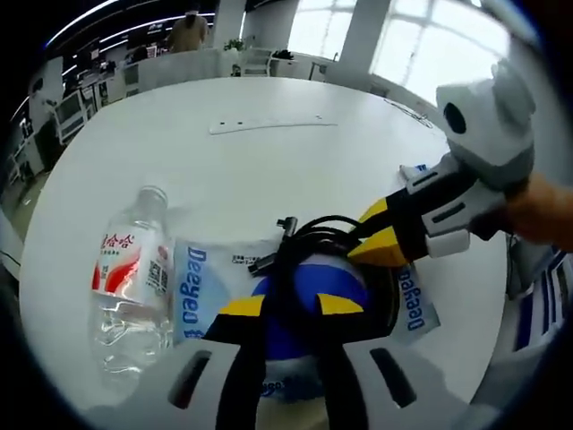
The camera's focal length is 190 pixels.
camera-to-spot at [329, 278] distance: 15 centimetres.
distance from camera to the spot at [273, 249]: 15 centimetres.
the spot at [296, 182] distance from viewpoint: 23 centimetres.
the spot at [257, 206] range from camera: 19 centimetres.
